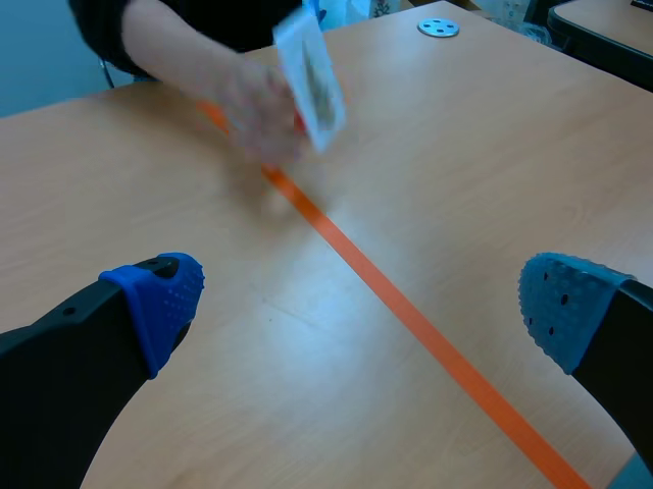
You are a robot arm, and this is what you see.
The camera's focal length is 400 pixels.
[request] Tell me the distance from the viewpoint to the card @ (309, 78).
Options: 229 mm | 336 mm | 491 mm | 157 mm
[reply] 336 mm
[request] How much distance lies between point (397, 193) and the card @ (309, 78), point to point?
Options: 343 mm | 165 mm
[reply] 165 mm
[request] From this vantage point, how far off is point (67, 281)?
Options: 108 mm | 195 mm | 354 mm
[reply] 354 mm
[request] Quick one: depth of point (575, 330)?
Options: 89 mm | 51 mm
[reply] 89 mm
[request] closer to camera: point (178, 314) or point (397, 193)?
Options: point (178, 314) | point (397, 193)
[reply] point (178, 314)
